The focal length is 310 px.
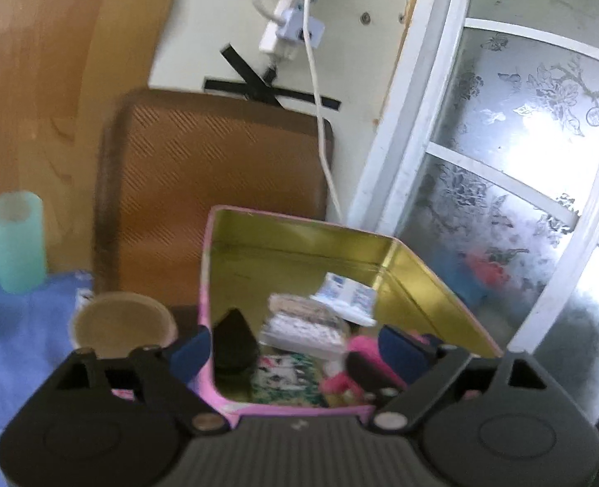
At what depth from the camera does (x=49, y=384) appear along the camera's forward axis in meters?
0.06

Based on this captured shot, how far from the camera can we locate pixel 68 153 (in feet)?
0.99

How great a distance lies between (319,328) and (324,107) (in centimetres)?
36.4

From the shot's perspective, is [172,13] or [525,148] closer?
[172,13]

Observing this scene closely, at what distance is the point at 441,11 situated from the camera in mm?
423

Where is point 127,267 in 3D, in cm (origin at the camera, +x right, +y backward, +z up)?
(-22.4, -35.8, -2.9)

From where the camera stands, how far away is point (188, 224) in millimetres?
408

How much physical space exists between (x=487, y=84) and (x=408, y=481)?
1.878ft

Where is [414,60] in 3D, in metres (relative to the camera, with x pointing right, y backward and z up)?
(0.211, -0.468, 0.340)

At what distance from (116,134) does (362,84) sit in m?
0.41

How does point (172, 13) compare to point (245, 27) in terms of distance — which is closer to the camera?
point (172, 13)

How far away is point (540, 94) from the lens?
32.8 centimetres

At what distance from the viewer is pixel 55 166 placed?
11.78 inches

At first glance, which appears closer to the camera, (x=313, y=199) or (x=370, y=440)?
(x=370, y=440)

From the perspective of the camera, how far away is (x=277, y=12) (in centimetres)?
31.4

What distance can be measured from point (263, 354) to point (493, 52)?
585 millimetres

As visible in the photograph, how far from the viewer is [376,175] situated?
0.56 m

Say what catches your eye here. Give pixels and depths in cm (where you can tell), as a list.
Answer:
- paper cup [122,325]: 20.0 cm
- blue cloth [22,346]
- frosted window [518,160]
- teal mug [14,242]
- white cable [320,139]
